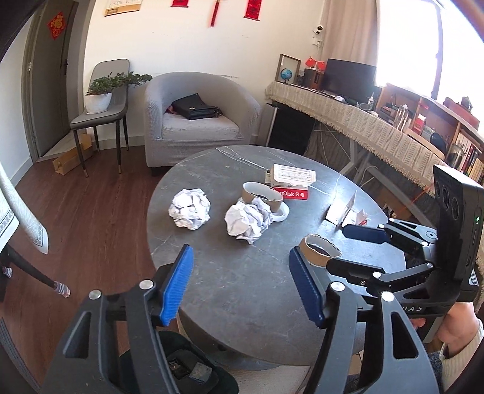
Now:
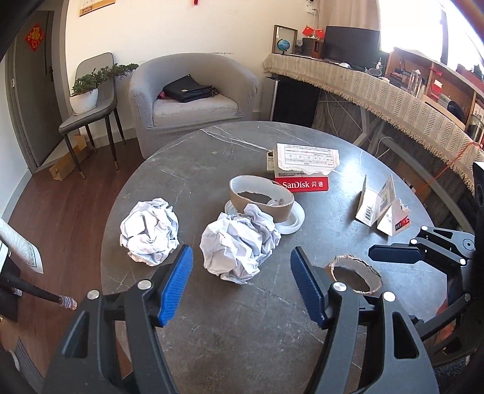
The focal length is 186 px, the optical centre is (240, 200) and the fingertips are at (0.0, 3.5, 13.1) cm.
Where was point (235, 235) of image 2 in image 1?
[248, 212]
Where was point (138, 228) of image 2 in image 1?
[187, 203]
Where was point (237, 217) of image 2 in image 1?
[248, 204]
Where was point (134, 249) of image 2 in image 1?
[185, 215]
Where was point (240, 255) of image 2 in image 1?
[251, 222]
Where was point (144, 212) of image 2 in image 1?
[192, 194]
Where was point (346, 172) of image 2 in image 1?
[324, 190]
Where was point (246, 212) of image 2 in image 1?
[253, 203]
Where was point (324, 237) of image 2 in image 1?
[301, 227]
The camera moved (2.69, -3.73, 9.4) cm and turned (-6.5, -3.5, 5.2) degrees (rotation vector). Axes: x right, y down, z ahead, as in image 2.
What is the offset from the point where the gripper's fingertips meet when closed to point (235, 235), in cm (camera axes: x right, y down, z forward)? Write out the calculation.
Same point in image 1: (248, 212)
Lens distortion: small
Corrected for the turn = (248, 212) rotated by (6.5, 3.5, -5.2) degrees = (260, 190)
Parallax in y = 190 - 235 = -45 px
Pixels from centre = 190 - 200 = -10 px
Depth = (focal length × move down - pixels from centre × move ahead) / parallax = (186 × (-3.73) - (-10) × 9.4) / (-45) = (-693.78 - (-94)) / (-45) = -599.78 / (-45) = 13.3 cm
Right of the camera = (x - centre x) × depth / focal length = (235 - 240) × 13.3 / 186 = -0.4 cm
Down from the camera = (y - centre y) × depth / focal length = (235 - 200) × 13.3 / 186 = 2.5 cm
From the fingertips = (right, down, depth) - fingertips = (-0.4, 2.5, 13.3) - (0.0, 3.5, 13.1) = (-0.4, -1.0, 0.2) cm
Between the fingers? maybe
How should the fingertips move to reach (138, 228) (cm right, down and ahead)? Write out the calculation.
Same point in image 1: (187, 203)
Lens distortion: too large to triangulate
Depth by eye ≈ 12.3 cm
Right of the camera ≈ -7.6 cm
Down from the camera ≈ 2.1 cm
From the fingertips = (right, down, depth) - fingertips = (-7.6, 2.1, 12.3) - (0.0, 3.5, 13.1) = (-7.6, -1.4, -0.8) cm
Between the fingers? no
